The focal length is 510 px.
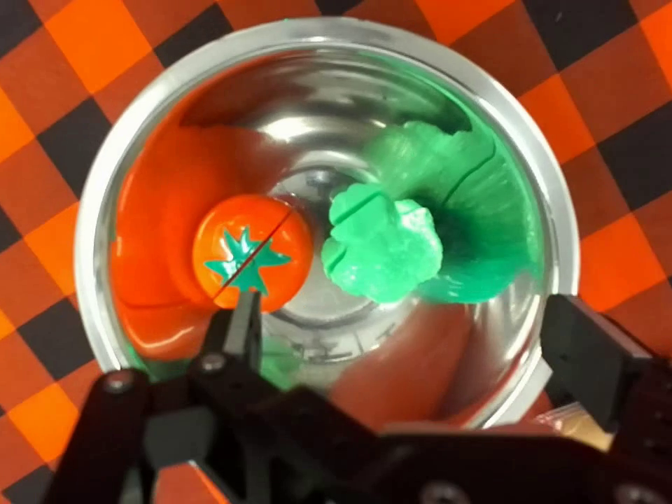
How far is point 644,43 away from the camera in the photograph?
25.6cm

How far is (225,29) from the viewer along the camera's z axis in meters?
0.259

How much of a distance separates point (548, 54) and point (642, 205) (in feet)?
0.299

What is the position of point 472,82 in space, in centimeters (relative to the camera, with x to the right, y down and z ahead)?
(4.8, -6.0, 18.6)

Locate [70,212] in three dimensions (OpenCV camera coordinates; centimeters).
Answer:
(-15.1, -2.3, 28.4)

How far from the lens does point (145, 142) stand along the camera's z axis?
20.8cm

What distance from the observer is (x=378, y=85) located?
21.0cm

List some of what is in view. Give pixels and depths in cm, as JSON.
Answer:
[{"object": "metal bowl", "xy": [337, 32], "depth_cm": 18.5}, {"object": "red tomato", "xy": [254, 245], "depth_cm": 23.2}]

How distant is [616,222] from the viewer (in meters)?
0.276

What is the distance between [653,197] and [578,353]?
0.167 metres

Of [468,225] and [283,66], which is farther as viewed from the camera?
[468,225]

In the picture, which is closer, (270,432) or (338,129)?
(270,432)

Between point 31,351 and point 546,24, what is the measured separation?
339 mm

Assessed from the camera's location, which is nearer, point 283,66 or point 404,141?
point 283,66

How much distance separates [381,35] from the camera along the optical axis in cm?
18.4

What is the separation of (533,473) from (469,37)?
0.223 metres

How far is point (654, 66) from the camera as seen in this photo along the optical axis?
25.8 centimetres

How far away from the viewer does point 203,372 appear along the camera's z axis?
110 mm
